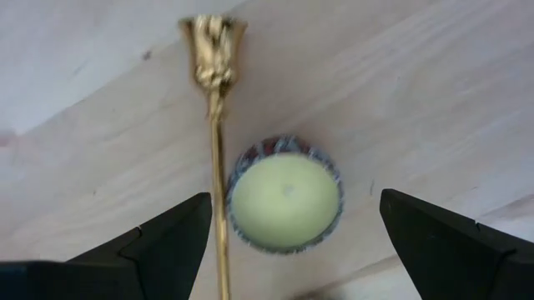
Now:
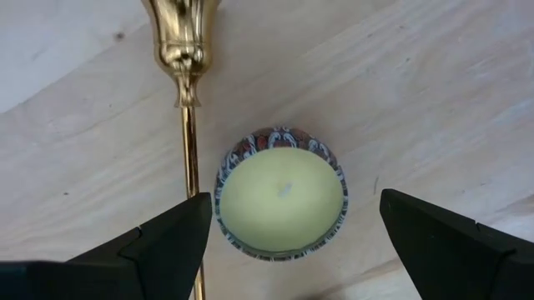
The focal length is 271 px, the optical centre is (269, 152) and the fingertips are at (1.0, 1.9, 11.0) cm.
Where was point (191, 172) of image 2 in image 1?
[219, 175]
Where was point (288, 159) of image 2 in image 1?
[291, 164]
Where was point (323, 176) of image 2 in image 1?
[321, 180]
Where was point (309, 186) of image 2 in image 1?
[309, 189]
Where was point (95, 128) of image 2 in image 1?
[123, 134]
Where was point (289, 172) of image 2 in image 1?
[291, 175]
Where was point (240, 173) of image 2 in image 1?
[250, 176]
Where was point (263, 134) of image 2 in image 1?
[270, 142]
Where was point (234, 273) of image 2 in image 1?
[243, 265]
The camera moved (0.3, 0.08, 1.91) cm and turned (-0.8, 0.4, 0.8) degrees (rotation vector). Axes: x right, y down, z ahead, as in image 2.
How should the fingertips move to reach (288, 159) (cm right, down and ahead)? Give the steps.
Match in image 1: (291, 164)
Lens distortion: small
Corrected for the turn = (291, 164) rotated by (0.8, -0.4, -0.8) degrees = (289, 160)
Parallax in x = 289 - 288 = 1 px, too small to triangulate
Depth ≈ 11.4 cm
Right of the camera = (x - centre x) × depth / focal length = (288 - 269) × 11.4 / 271 = 0.8 cm
Down from the camera = (y - centre y) × depth / focal length = (159 - 152) × 11.4 / 271 = 0.3 cm
From the fingertips = (right, down, depth) - fingertips = (0.8, 0.3, 11.4) - (1.0, 1.9, 11.0) = (-0.2, -1.6, 0.4) cm
Between the fingers? maybe
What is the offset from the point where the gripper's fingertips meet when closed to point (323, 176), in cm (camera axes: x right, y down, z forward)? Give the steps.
Match in image 1: (321, 180)
Lens distortion: small
Corrected for the turn = (321, 180) rotated by (0.8, -0.4, -0.8) degrees = (319, 175)
Parallax in x = 319 - 323 = -4 px, too small to triangulate
Depth ≈ 11.7 cm
Right of the camera = (x - centre x) × depth / focal length = (323 - 269) × 11.7 / 271 = 2.3 cm
Down from the camera = (y - centre y) × depth / focal length = (176 - 152) × 11.7 / 271 = 1.0 cm
From the fingertips = (right, down, depth) - fingertips = (2.3, 1.0, 11.7) - (1.0, 1.9, 11.0) = (1.3, -0.9, 0.7) cm
Between the fingers? maybe
